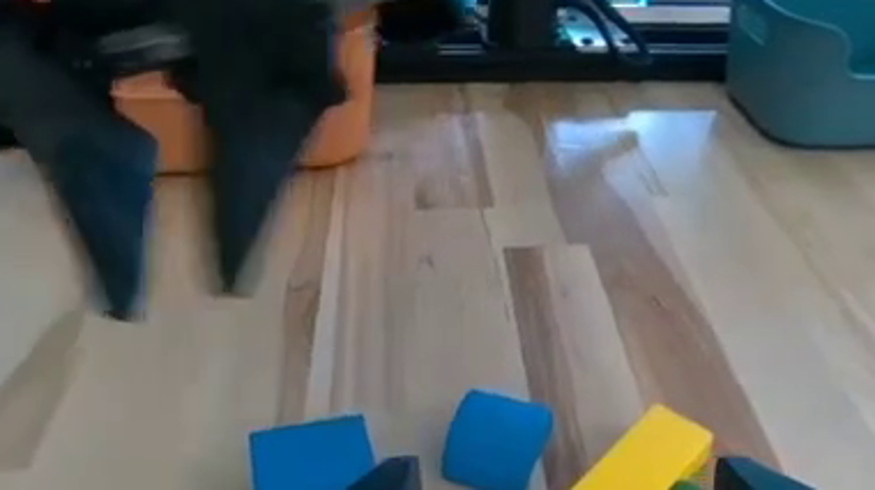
<question>Suppose the picture is spun 180°: on which side of the yellow bar near (659, 452) does the blue cube near (500, 429) land, right or left?</question>
<answer>right</answer>
<question>In the camera image, which side of the yellow bar near (659, 452), left or right, is the one farther from the gripper?</question>
<answer>right</answer>
